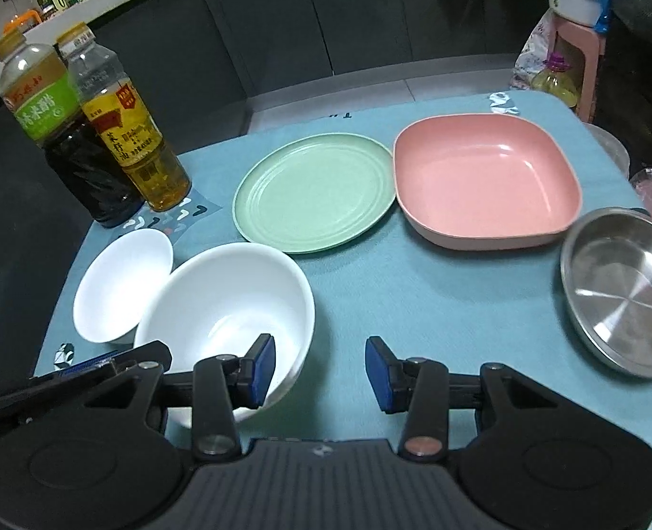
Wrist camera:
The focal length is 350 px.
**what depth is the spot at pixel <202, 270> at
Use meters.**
0.216 meters

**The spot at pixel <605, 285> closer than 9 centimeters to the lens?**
no

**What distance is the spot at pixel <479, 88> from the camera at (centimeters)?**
118.5 centimeters

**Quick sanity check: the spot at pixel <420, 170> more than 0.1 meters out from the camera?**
yes

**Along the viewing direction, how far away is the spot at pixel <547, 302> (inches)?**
7.4 inches

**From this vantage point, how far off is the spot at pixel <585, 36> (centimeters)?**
58.5 centimeters

